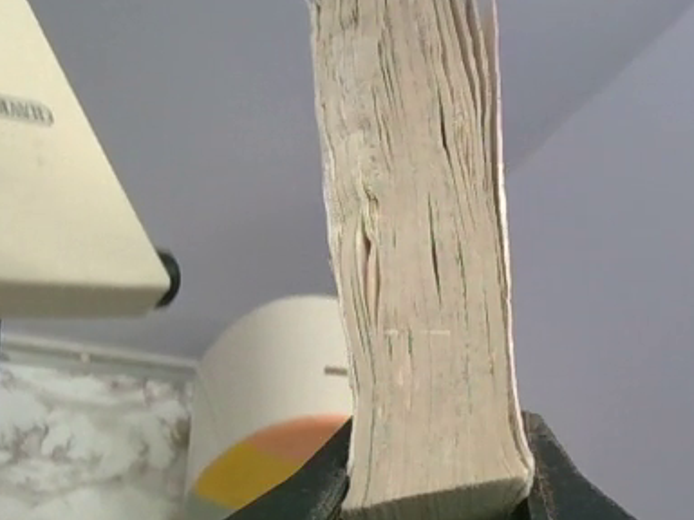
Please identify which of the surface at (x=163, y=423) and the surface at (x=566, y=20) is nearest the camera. surface at (x=566, y=20)
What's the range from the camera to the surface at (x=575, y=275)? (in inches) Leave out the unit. 32.7
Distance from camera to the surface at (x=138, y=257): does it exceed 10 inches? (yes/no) yes
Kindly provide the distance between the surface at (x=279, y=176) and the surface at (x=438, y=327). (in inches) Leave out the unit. 27.9
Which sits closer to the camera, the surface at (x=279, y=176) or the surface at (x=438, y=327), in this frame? surface at (x=438, y=327)
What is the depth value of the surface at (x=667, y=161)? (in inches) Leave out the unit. 30.4
